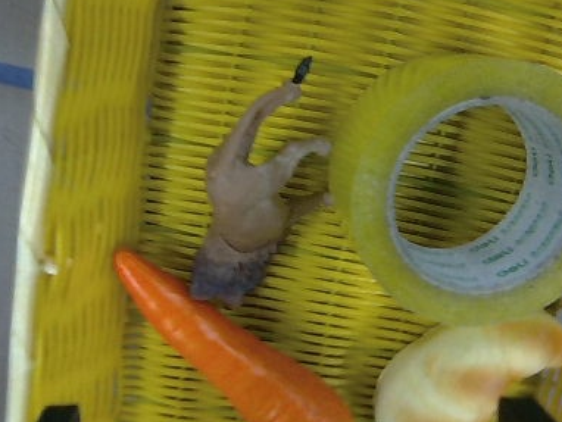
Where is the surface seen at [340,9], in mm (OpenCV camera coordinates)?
(27, -91, 307)

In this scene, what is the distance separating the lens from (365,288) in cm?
34.4

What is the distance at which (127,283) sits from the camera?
0.309 m

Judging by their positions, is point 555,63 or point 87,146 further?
point 555,63

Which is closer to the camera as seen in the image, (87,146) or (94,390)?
(87,146)

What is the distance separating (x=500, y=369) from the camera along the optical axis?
12.51 inches

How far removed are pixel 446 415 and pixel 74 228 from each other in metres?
0.185

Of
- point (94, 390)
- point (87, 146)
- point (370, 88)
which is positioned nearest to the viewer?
point (87, 146)

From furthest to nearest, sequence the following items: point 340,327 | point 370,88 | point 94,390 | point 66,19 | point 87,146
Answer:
1. point 340,327
2. point 94,390
3. point 370,88
4. point 87,146
5. point 66,19

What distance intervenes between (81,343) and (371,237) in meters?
0.138

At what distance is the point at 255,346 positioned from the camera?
1.057 ft

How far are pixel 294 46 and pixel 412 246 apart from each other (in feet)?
0.354

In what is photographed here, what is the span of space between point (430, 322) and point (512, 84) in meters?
0.135

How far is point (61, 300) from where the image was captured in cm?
28.7

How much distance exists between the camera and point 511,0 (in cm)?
31.0

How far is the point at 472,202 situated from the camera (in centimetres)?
33.4

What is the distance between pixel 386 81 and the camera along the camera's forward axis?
0.966 ft

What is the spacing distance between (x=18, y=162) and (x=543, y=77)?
23.8 centimetres

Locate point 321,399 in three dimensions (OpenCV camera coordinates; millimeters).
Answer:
(18, 87, 324)

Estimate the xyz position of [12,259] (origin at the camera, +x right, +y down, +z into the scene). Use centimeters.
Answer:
(-13.5, 2.5, 33.8)

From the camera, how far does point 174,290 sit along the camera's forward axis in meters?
0.311

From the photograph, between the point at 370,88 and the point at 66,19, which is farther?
the point at 370,88

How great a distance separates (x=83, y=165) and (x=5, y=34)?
0.085m
